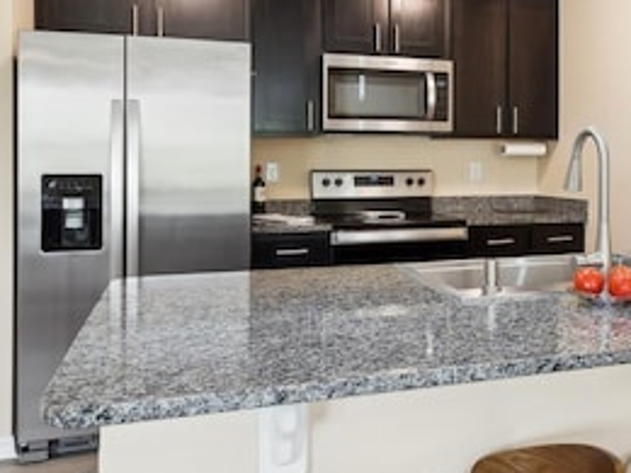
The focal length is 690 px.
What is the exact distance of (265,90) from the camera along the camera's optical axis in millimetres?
3708

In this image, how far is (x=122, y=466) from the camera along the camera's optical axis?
1.26m

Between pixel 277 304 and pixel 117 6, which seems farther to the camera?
pixel 117 6

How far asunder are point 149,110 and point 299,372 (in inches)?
85.2

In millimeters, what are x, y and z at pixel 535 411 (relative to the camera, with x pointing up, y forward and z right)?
(-349, 1393, 449)

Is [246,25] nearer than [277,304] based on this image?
No

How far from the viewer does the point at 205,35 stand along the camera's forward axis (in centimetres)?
364

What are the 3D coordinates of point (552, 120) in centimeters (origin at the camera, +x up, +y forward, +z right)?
(72, 405, 147)

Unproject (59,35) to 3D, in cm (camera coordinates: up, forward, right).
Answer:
(83, 292, -101)

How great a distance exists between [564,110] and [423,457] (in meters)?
3.15

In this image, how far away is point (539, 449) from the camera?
1286 mm

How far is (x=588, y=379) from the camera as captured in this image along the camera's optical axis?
55.5 inches

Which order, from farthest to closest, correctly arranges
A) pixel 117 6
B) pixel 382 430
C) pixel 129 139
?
pixel 117 6 → pixel 129 139 → pixel 382 430

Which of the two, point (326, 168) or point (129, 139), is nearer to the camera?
point (129, 139)

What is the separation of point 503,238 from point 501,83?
962 millimetres

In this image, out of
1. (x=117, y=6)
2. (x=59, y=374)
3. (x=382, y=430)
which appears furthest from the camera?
(x=117, y=6)

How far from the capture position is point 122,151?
3002 mm

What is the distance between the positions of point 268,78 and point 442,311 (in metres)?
2.54

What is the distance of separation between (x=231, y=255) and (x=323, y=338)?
6.29ft

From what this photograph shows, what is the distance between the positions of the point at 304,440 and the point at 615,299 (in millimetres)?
707

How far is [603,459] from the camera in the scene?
3.97 ft

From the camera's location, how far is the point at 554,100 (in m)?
4.03

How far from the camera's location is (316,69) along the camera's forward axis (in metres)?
3.73
